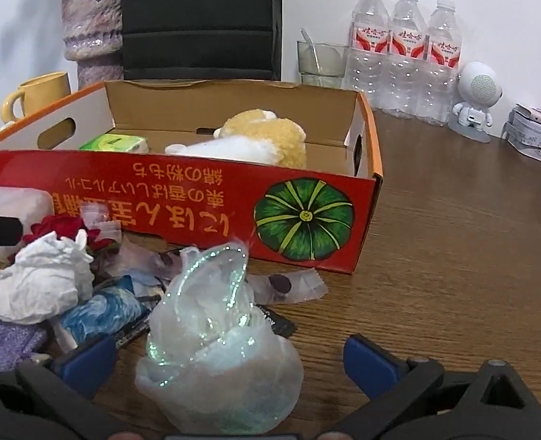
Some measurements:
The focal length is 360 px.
Distance from camera to the surface at (107, 145): does it exceed 16 centimetres? Return a boolean. -> true
Distance from camera to the surface at (349, 269): does it exceed 9.4 centimetres? Return a boolean. -> true
Distance from camera to the surface at (76, 439): does it exceed 9 centimetres? Return a boolean. -> false
Distance from camera to the surface at (66, 195): does it exceed 10 centimetres? Return a boolean. -> true
Distance from camera to the surface at (192, 74): does it exceed 21 centimetres? Return a boolean. -> true
